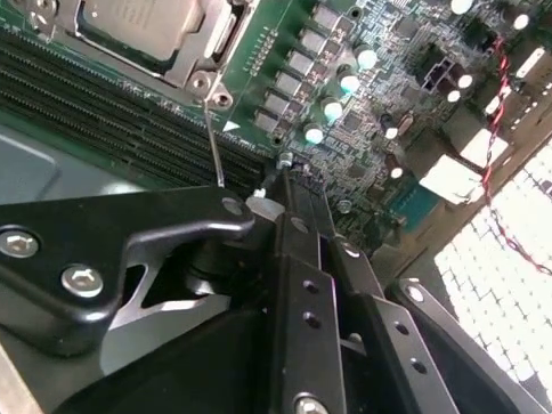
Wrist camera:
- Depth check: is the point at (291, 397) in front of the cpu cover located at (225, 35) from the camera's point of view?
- Yep.
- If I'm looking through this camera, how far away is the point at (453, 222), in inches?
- It's about 8.3 inches away.
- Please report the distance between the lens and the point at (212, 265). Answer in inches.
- 4.3 inches.
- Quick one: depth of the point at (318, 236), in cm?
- It's about 12.5 centimetres away.
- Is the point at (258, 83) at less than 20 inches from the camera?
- Yep.
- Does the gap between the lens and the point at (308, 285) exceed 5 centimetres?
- Yep.
